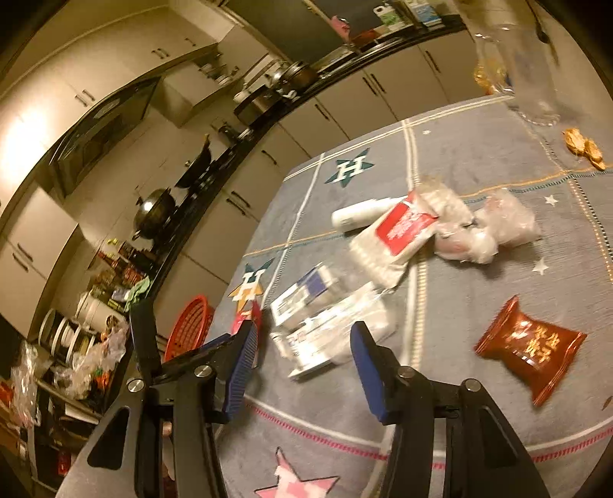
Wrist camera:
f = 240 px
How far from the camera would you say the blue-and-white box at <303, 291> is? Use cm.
Roughly 23.9 cm.
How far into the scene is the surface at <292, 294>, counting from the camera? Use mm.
Roughly 248 mm from the viewpoint.
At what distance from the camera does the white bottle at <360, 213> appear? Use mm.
I'd estimate 268 mm.
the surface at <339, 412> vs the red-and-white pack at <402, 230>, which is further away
The farther one is the red-and-white pack at <402, 230>.
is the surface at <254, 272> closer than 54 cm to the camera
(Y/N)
Y
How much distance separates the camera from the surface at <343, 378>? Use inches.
Roughly 7.6 in from the viewpoint.
